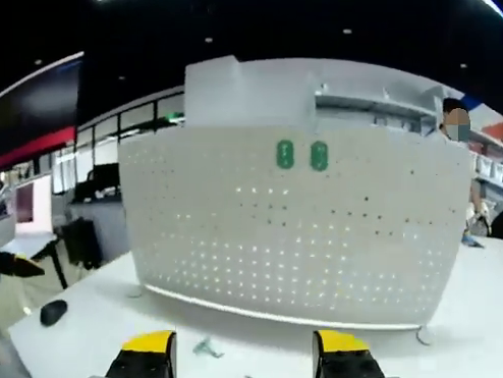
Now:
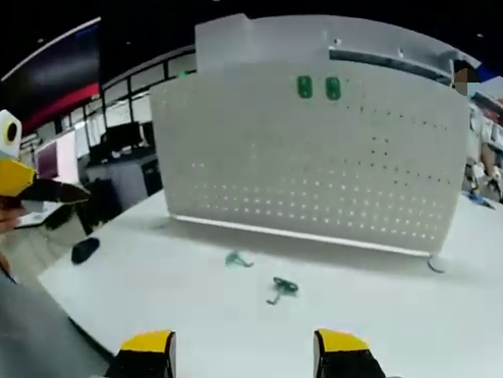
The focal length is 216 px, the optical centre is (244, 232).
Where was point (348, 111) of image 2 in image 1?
[335, 180]
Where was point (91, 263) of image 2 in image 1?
[59, 328]
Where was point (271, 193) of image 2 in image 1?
[245, 272]
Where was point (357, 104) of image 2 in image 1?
[347, 172]
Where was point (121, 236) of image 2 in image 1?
[90, 302]
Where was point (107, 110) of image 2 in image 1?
[96, 145]
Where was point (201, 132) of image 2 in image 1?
[170, 201]
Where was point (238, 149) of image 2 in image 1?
[209, 223]
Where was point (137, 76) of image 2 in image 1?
[127, 114]
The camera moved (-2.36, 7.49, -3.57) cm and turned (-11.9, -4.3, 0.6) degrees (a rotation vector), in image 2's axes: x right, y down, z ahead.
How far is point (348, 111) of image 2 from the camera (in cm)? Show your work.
Same point in image 1: (335, 180)
Lens distortion: too large to triangulate
Estimated depth ≈ 30.6 cm
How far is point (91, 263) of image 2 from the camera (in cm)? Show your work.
Same point in image 1: (59, 328)
Lens distortion: too large to triangulate
Estimated depth ≈ 42.4 cm
